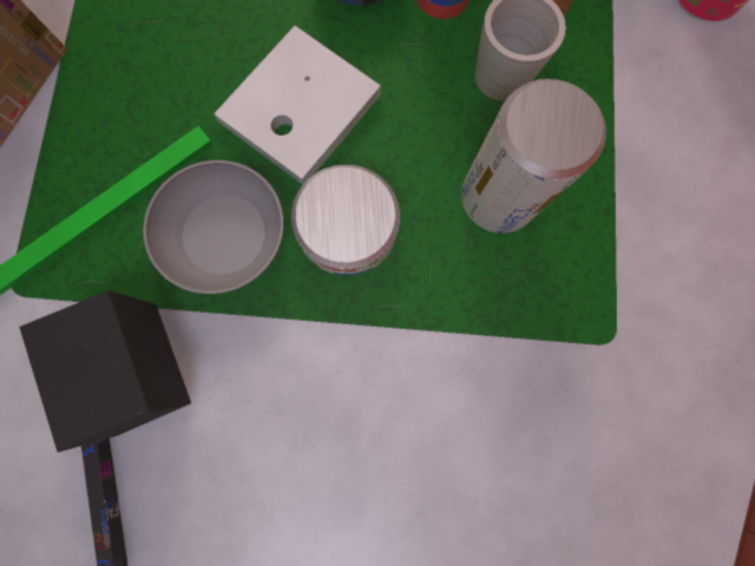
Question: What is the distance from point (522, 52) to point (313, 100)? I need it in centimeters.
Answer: 19 centimeters.

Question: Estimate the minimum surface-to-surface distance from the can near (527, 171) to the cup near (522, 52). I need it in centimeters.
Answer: 5 centimeters.

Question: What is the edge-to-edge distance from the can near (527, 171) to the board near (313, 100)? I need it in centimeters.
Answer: 11 centimeters.

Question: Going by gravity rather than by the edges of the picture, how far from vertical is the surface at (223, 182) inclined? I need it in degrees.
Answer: 44°.

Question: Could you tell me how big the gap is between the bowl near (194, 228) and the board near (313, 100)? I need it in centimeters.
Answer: 3 centimeters.

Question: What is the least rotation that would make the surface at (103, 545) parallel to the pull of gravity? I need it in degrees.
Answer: 90°.

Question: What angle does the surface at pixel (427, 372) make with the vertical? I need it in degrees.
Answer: 90°.

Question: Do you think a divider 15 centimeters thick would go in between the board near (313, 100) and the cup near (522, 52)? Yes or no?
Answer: No.

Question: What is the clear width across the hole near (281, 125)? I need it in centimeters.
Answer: 2 centimeters.

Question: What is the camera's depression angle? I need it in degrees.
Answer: 80°.

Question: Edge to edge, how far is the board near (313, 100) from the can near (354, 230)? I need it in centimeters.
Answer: 1 centimeter.

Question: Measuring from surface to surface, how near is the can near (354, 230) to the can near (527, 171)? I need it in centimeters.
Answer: 6 centimeters.

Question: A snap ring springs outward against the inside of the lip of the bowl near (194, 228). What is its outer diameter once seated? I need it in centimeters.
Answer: 10 centimeters.

